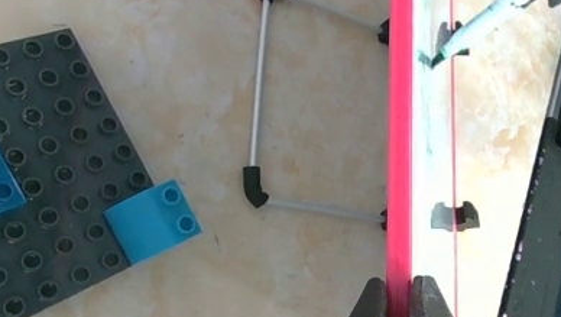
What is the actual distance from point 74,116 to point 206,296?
0.389 feet

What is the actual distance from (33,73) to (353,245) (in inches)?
8.35

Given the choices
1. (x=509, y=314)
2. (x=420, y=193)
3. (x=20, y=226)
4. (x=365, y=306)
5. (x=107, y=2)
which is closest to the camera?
(x=365, y=306)

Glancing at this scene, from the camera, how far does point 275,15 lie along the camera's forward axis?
1.450 feet

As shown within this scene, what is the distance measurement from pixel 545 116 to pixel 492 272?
0.175 metres

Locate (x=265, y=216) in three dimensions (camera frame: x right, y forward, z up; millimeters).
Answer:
(-8, 398, -36)

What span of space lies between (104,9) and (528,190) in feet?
1.181

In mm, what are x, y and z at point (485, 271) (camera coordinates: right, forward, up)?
(162, 474, -89)

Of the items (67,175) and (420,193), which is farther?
(67,175)

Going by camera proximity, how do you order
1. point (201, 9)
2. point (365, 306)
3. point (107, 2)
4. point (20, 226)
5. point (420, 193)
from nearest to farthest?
point (365, 306), point (420, 193), point (20, 226), point (107, 2), point (201, 9)

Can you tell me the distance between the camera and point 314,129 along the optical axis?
0.433 metres

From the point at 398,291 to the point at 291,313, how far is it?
256 mm

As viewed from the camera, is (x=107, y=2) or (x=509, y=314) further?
(x=509, y=314)

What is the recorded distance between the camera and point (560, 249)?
1.700 feet

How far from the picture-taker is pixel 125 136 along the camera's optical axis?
0.361 meters

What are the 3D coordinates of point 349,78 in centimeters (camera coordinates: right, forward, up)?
(5.1, 45.8, 5.7)

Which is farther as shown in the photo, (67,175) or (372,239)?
(372,239)

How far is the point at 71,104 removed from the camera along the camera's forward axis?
35.0cm

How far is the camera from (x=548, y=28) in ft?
1.961

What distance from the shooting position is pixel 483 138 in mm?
513

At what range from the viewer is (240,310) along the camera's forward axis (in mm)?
374

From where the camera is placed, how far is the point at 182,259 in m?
0.367

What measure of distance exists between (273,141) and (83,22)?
12.7 centimetres
